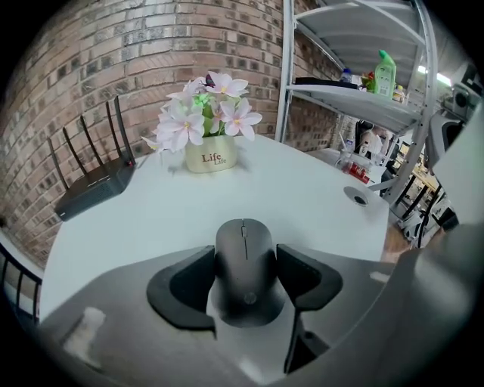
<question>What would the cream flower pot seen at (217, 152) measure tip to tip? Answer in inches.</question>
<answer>Approximately 4.5 inches.</answer>
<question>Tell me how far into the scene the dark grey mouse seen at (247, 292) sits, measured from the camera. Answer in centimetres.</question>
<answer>I'd say 8.3 centimetres.</answer>
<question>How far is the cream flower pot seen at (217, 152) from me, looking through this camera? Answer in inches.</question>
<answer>Its depth is about 8.9 inches.</answer>
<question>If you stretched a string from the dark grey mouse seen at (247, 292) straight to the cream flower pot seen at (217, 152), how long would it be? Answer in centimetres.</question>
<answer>Straight line: 23.0 centimetres.</answer>
